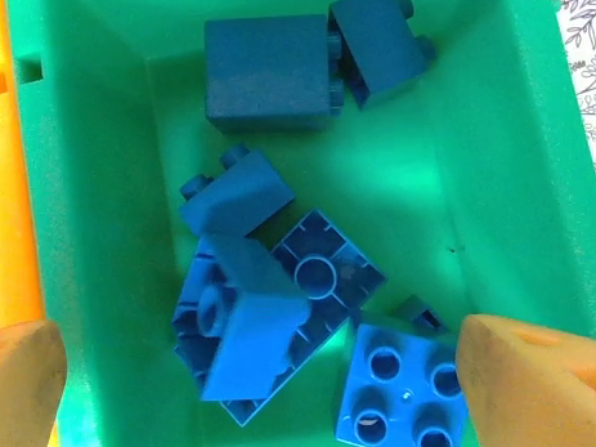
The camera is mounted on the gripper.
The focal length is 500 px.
Between the blue lego at (241, 311) and the blue brick at (272, 79), which object is the farther one from the gripper's fingertips?

the blue brick

If the robot picked up the green bin at (461, 183), which way would it have to carry it in the image to reach the blue brick at (272, 79), down or up?

up

Quick one: left or right to back the gripper off from the green bin at (461, 183)?

left

